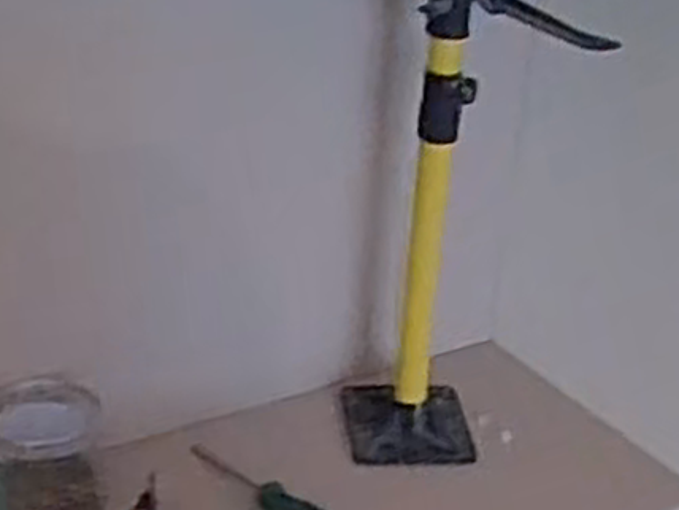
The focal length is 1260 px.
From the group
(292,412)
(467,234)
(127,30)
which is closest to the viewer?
(127,30)

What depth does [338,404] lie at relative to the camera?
131.0 centimetres

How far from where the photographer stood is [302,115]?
1.269m

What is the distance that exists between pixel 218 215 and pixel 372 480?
0.303 m

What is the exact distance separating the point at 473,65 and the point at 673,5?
268 mm

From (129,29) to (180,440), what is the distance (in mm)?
394

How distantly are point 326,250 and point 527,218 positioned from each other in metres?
0.230

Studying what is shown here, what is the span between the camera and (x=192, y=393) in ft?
4.148

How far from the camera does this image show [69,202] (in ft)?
3.877

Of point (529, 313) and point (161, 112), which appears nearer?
point (161, 112)

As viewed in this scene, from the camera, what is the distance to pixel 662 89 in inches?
46.30

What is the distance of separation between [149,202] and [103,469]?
10.11 inches

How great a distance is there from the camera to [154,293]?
124.1 centimetres

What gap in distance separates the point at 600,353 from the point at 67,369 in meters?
0.531

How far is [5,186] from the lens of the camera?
114.8 cm

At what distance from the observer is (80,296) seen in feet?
3.938

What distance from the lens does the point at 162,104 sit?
3.985 feet

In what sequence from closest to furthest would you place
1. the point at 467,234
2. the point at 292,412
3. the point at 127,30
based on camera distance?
the point at 127,30 < the point at 292,412 < the point at 467,234

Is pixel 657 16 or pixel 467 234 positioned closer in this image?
pixel 657 16

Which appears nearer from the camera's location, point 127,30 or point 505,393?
point 127,30

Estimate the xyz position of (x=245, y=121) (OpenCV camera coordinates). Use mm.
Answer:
(-93, -131, 1252)

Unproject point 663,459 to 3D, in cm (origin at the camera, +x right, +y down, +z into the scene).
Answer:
(32.4, 20.5, 123.9)

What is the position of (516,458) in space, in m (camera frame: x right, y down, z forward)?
(0.176, 0.202, 1.239)
